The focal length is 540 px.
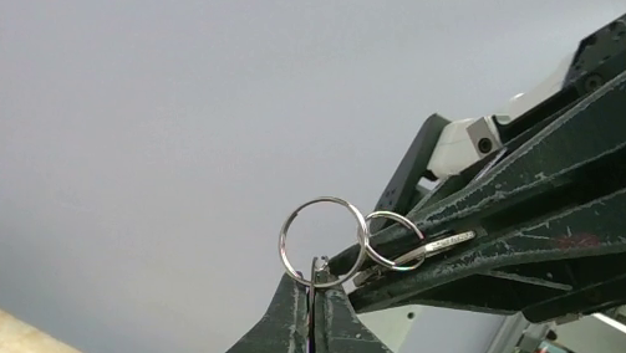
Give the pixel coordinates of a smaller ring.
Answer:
(393, 239)

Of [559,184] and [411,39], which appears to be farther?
[411,39]

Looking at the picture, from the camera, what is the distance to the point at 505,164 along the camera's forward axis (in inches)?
5.64

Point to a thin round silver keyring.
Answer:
(325, 242)

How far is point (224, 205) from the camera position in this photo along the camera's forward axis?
0.82 meters

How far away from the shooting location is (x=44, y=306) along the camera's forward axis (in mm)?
806

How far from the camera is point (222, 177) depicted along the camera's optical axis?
82.1 centimetres

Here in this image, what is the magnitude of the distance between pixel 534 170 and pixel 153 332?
771 millimetres

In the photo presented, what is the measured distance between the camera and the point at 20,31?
0.83 m

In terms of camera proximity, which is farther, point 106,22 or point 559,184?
point 106,22

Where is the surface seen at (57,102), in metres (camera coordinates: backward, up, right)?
(-0.824, 0.111, -0.387)

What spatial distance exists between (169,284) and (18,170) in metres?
0.29

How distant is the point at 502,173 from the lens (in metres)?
0.14

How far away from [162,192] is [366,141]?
0.32 meters

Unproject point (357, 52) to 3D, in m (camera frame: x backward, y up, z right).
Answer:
(-0.830, 0.186, 0.068)

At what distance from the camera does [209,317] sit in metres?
0.81

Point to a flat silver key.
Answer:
(433, 247)

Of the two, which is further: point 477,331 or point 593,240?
point 477,331

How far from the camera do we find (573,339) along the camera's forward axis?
42.02 inches

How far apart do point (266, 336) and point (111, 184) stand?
0.78 meters
